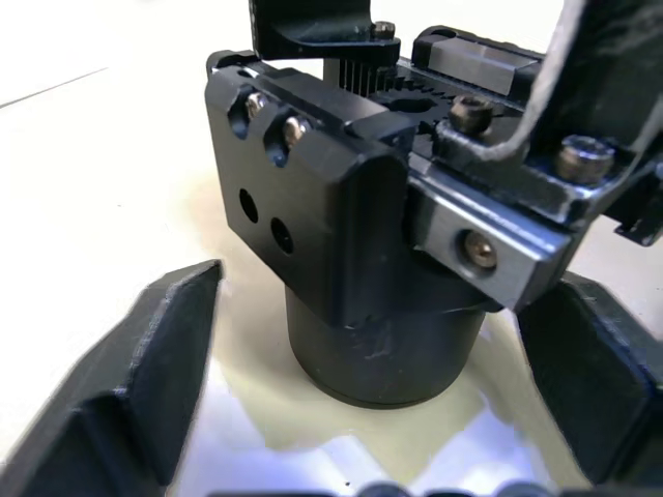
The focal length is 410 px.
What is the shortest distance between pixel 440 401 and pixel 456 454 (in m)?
0.01

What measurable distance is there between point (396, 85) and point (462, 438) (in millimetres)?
78

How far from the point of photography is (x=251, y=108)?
0.07 metres

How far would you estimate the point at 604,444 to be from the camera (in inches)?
2.58

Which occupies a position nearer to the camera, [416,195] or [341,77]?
[416,195]

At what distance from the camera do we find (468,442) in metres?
0.09

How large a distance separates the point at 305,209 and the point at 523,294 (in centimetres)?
3.3

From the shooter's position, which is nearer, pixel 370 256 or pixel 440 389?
pixel 370 256

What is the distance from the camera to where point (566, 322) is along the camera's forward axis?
0.244 ft

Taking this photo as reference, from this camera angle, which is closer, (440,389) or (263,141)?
(263,141)

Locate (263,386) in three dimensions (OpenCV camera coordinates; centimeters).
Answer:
(-1.6, 3.5, 9.7)

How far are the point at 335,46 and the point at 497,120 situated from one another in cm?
3.3

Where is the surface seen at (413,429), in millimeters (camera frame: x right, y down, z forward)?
(20, 43, 92)

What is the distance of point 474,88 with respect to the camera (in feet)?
0.25

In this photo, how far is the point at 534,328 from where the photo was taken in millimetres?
83

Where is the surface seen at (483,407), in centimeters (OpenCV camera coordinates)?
(3.7, 3.9, 9.5)

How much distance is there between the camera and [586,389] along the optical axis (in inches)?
2.74

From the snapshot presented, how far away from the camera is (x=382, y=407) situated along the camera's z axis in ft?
0.31

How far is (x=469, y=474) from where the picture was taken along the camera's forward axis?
0.09m

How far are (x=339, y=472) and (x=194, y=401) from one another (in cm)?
3.4

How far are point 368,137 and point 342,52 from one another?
3.0cm
